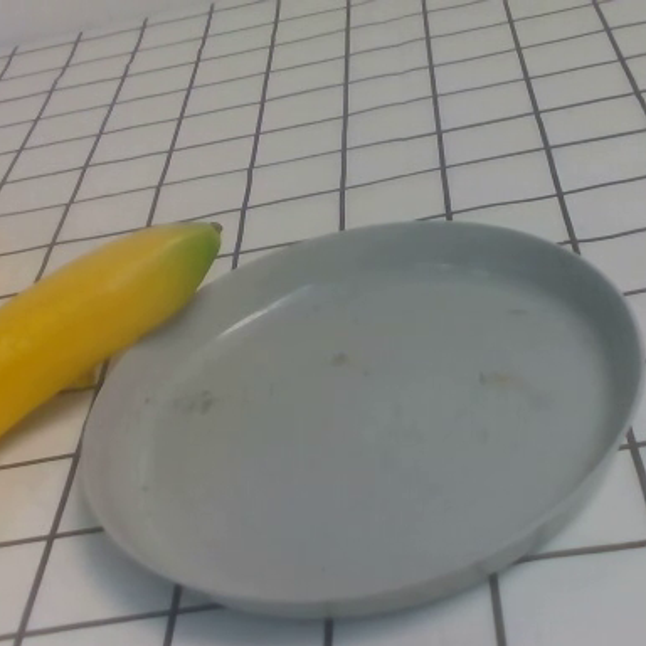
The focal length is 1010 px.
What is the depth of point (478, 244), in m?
0.39
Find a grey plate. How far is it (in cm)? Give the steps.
Position in the image: (370, 423)
Edge pixels: (80, 485), (644, 359)
Apparent size = sqrt((644 - 80)**2 + (485 - 359)**2) = 578 px
True size ~ 17.9 cm
Depth = focal length * true size / apparent size = 1010 * 17.9 / 578 = 31.3 cm
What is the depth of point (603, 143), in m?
0.45
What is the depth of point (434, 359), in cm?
35.5
